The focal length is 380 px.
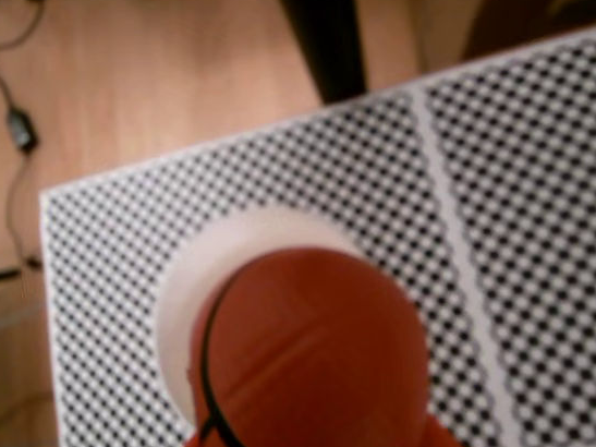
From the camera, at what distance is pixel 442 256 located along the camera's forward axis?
8.84 inches

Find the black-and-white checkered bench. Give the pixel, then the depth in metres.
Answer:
[539,221], 0.215 metres

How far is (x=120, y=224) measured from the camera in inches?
10.92

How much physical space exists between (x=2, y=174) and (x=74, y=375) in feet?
3.37

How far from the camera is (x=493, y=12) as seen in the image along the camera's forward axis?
423 millimetres

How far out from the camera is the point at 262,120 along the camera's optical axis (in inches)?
33.79

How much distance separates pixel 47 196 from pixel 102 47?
889 millimetres

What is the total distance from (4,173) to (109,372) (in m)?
1.04

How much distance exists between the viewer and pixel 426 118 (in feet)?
0.78

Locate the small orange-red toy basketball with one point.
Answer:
(311,358)

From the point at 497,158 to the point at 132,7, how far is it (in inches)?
42.61

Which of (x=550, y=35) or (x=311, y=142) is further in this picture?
(x=550, y=35)

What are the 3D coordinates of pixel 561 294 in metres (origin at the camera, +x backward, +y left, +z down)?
(-0.208, -0.144, 0.039)

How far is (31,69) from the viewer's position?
1048mm

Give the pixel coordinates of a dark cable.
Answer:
[11, 112]

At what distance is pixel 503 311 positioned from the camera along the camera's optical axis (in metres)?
0.21

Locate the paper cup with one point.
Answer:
(207, 265)

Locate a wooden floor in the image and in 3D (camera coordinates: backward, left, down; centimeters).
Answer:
(147,69), at (-94.8, 37.8, -38.8)

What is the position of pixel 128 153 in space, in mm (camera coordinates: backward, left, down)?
(-934, 420, -174)

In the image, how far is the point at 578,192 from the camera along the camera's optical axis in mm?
212

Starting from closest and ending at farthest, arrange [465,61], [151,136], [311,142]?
1. [311,142]
2. [465,61]
3. [151,136]

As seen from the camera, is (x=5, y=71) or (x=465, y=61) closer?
(x=465, y=61)
